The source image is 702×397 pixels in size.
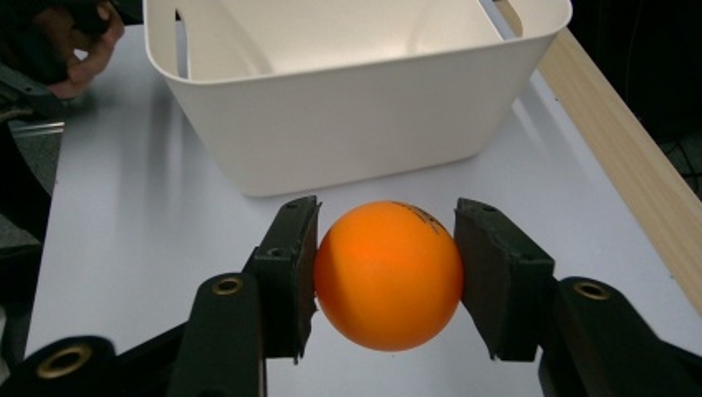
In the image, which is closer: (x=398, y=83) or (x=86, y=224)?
(x=398, y=83)

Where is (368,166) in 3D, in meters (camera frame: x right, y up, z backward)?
(0.015, 0.027, -0.300)

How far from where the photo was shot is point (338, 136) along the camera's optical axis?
25.2 cm

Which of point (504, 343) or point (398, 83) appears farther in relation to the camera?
point (398, 83)

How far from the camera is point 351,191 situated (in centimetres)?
32.6

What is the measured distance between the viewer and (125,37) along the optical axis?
1.355 feet

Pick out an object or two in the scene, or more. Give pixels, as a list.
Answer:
- orange ball (386,275)

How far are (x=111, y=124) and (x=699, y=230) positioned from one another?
1.901 ft

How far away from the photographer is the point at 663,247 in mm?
333

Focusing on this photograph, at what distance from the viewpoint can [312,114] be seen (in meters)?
0.225

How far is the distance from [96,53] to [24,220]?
34.0cm

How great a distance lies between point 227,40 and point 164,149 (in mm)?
121

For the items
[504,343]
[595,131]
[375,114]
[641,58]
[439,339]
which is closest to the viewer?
[504,343]

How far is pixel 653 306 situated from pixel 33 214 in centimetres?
70.1

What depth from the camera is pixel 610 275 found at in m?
0.297

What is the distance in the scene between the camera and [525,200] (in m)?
0.327

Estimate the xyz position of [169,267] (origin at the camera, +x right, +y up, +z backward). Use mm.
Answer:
(-146, -56, -290)

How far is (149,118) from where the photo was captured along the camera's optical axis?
0.359 meters
